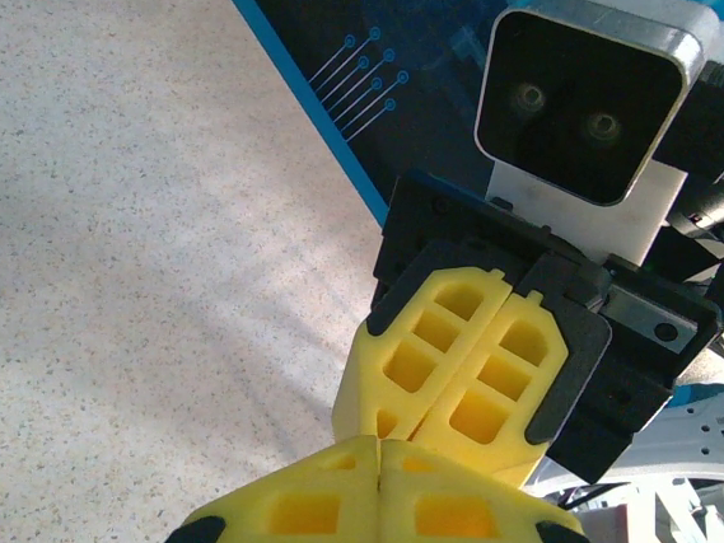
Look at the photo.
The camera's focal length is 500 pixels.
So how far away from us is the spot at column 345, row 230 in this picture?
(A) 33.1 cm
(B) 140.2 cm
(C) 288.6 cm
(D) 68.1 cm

D

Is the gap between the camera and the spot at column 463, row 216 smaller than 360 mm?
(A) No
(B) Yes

B

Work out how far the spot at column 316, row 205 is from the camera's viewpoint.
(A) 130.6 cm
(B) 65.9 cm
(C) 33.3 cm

B

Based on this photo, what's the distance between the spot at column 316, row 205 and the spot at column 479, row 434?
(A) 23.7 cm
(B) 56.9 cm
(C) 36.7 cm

B

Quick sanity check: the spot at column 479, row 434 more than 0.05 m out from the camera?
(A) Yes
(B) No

A

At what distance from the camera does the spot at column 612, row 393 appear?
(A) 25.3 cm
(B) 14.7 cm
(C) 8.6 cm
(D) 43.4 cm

B

